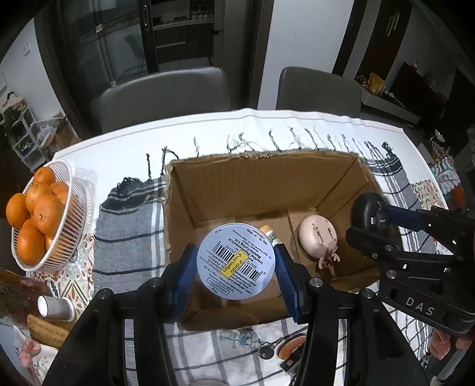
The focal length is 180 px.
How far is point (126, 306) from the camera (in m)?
0.060
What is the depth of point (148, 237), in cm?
27.6
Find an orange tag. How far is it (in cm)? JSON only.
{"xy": [285, 347], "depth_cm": 19.8}
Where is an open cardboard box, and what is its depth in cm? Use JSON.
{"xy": [332, 175], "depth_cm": 22.3}
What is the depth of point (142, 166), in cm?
34.6
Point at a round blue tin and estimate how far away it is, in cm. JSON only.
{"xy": [236, 263], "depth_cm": 10.1}
